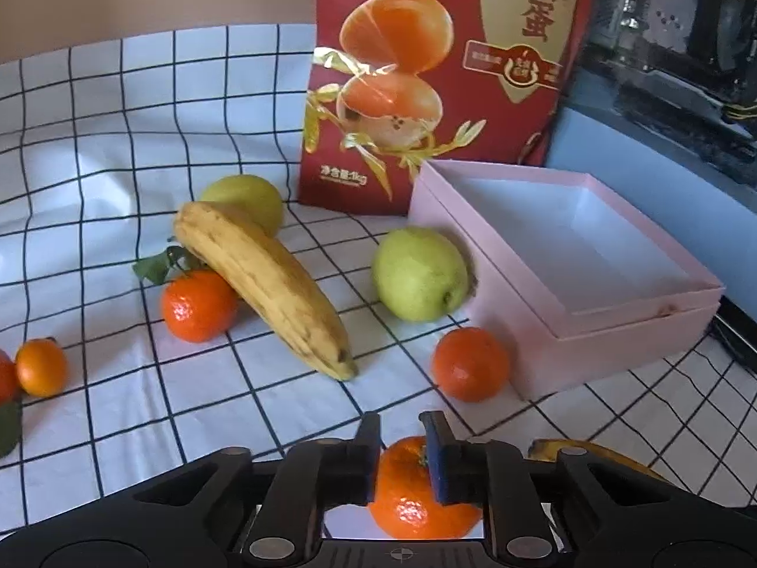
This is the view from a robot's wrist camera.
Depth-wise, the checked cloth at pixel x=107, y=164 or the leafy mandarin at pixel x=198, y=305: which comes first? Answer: leafy mandarin
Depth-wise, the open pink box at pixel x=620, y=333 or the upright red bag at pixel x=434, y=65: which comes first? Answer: open pink box
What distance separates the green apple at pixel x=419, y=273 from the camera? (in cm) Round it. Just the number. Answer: 25
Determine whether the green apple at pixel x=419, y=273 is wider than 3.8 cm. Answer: Yes
